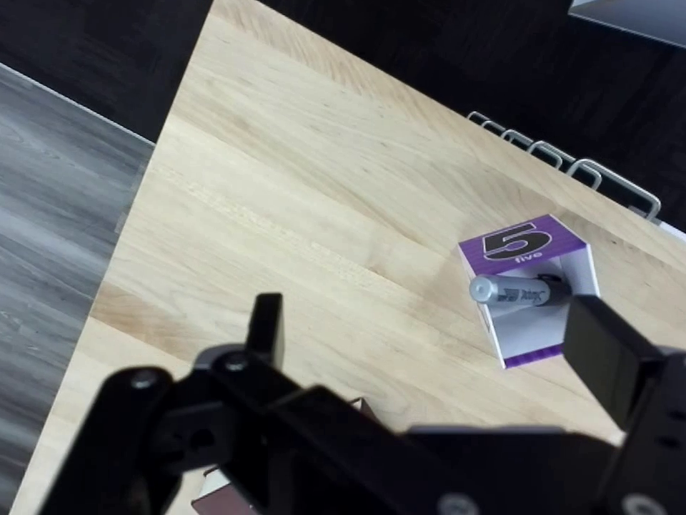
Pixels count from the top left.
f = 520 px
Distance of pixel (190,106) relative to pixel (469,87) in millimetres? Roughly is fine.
938

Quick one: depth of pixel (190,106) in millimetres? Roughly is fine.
422

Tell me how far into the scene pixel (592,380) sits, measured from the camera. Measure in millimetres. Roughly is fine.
148

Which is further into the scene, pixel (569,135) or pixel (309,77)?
pixel (569,135)

